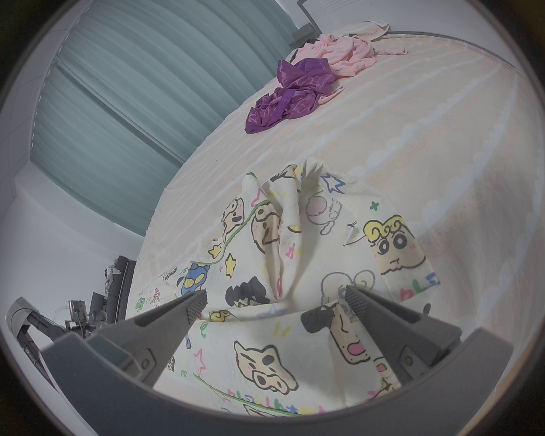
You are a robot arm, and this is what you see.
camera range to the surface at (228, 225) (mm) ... 148
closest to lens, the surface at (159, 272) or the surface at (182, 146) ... surface at (159, 272)
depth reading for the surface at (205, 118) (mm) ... 1159
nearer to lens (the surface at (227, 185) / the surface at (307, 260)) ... surface at (307, 260)
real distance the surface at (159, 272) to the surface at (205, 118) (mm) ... 1406
